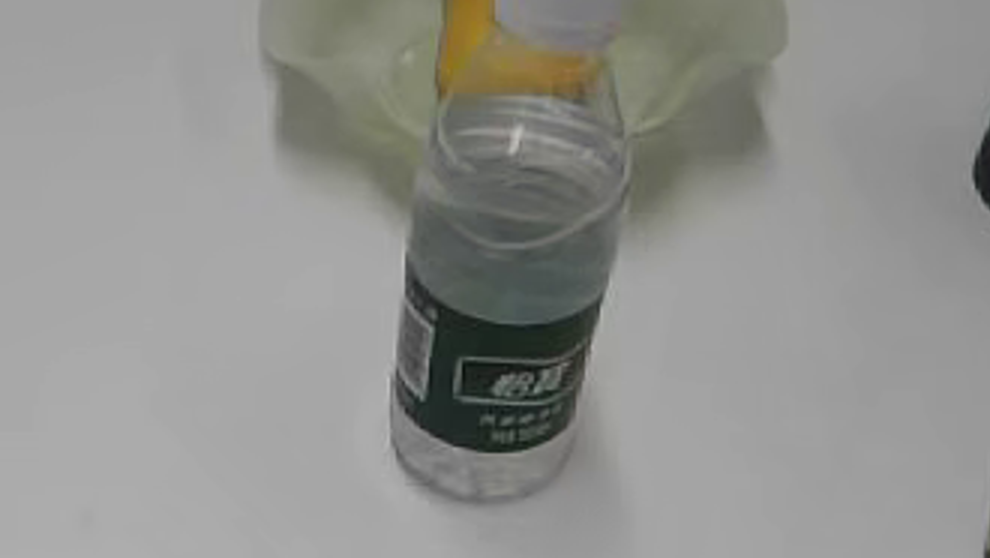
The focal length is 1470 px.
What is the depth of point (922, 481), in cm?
46.6
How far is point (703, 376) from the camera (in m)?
0.49
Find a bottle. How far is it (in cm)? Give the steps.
Position in the image: (529, 157)
Edges: (418, 188), (618, 228)
Size in pixels = √((618 - 418)² + (228 - 188)²) = 204 px
Physical size ≈ 5.3 cm
Distance from the camera = focal length · physical size / size in pixels = 1470 · 5.3 / 204 = 38.2 cm
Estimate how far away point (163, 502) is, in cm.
45.0
